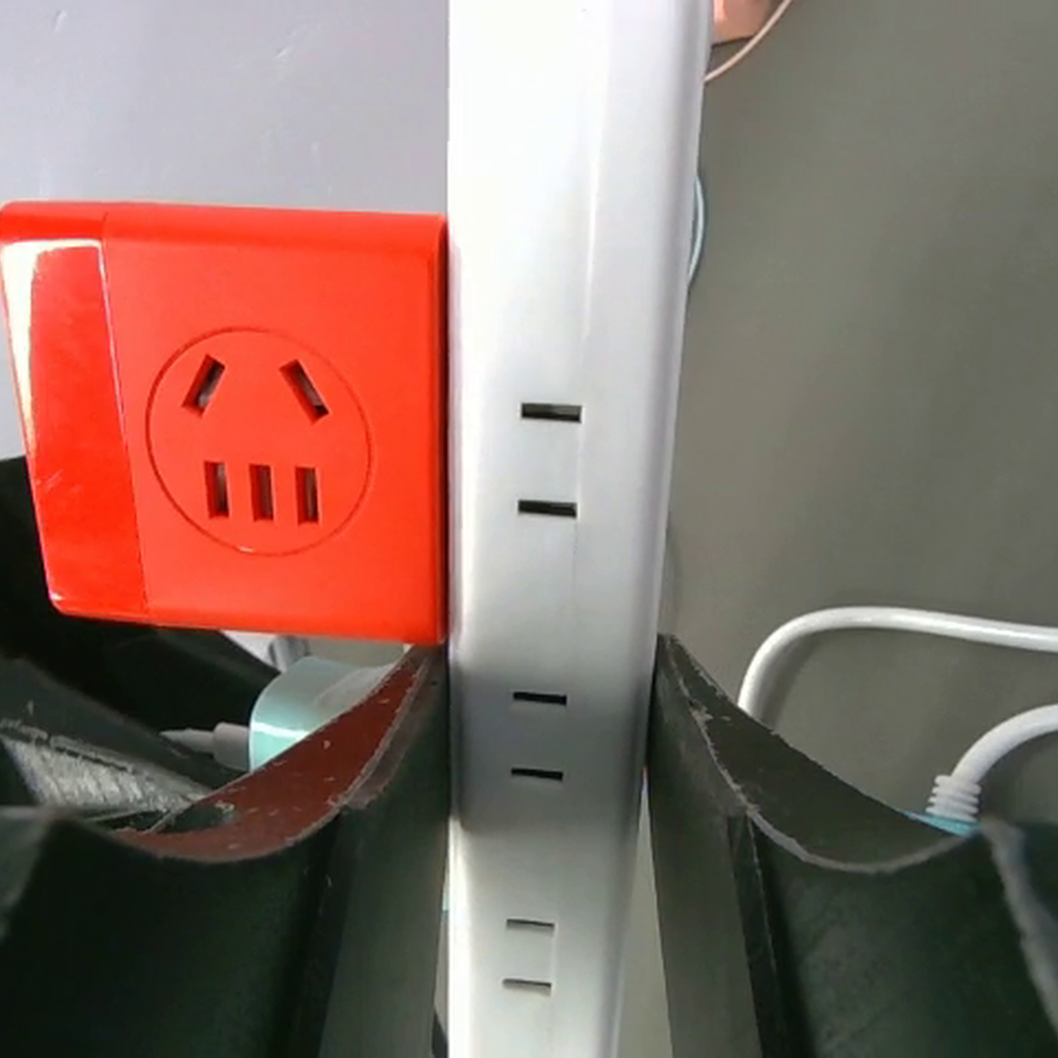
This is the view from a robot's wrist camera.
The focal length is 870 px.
Query: If the camera image is displayed rotated a half-turn, which side, right or left, would the red adapter cube near (232, 369) be on relative to the white plastic power strip? Answer in JSON.
Result: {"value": "right"}
Query: If the camera were centred on the white plastic power strip and should pan to centre the red adapter cube near (232, 369), which pan direction would be an error, left or right? Answer in JSON.
Result: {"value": "right"}
